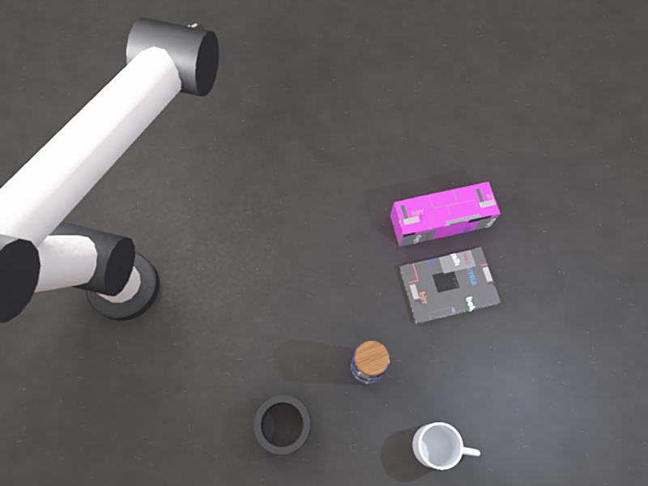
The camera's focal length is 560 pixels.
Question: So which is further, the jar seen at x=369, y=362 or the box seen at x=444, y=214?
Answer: the box

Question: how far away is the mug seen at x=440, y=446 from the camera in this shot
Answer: around 102.0 cm

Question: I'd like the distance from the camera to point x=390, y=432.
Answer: around 103.3 cm

